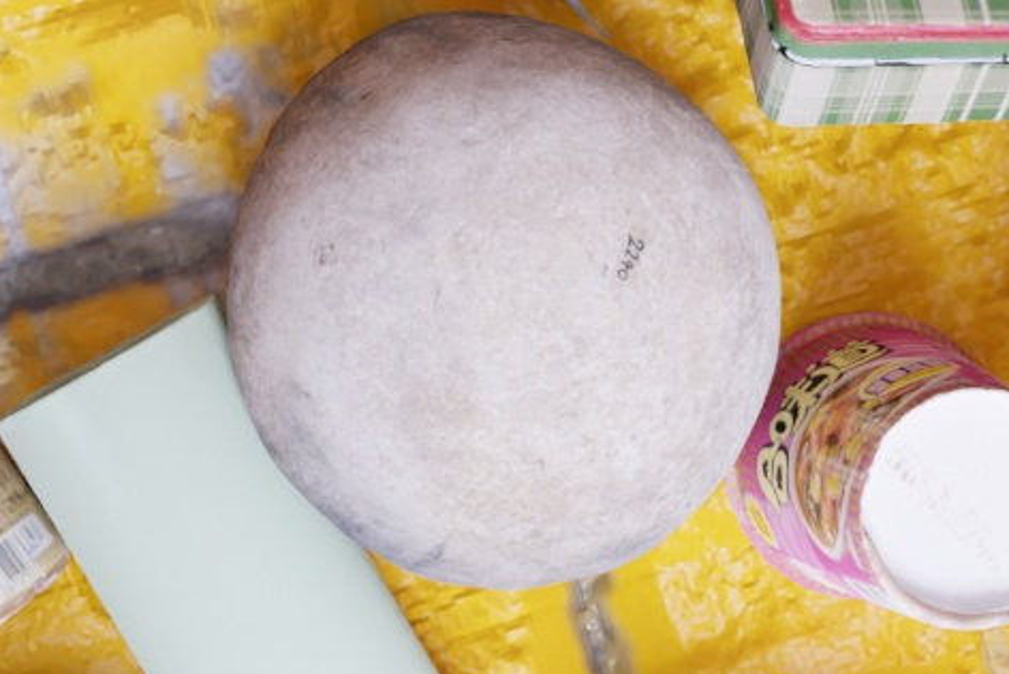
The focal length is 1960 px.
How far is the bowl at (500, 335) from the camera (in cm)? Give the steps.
Opposite edges: (500, 14), (500, 591)
Real size ≈ 16.8 cm
Size in pixels = 591 - 14 = 577 px
Distance = focal length * real size / size in pixels = 1960 * 16.8 / 577 = 57.1 cm
